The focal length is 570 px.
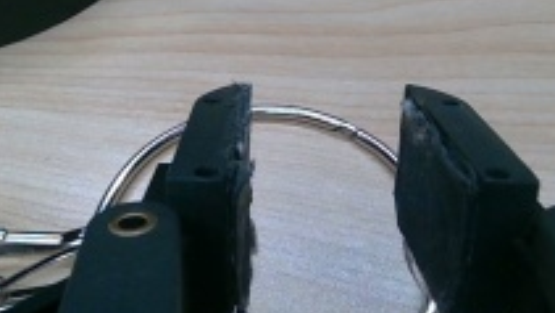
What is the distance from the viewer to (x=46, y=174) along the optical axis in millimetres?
162

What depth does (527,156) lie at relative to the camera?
0.506ft

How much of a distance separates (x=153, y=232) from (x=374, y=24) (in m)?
0.139

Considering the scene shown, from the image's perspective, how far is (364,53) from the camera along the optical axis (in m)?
0.182

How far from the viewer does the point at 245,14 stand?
7.77 inches

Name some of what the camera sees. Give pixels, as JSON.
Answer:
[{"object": "ring", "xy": [380, 148]}]

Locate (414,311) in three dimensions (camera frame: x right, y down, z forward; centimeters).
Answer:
(3.1, 3.5, 13.2)

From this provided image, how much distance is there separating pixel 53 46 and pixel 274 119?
0.283ft

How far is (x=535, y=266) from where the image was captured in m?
0.074

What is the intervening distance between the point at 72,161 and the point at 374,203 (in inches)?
3.40

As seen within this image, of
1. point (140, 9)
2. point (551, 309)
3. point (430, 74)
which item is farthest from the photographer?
point (140, 9)

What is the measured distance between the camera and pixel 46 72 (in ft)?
0.617

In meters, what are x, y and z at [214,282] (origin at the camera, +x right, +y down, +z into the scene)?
(-0.008, 0.017, 0.078)

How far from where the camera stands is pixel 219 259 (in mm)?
77

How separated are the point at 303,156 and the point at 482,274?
0.280 ft

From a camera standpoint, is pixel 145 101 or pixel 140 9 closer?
pixel 145 101

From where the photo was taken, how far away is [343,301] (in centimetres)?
13.5

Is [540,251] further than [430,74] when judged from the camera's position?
No
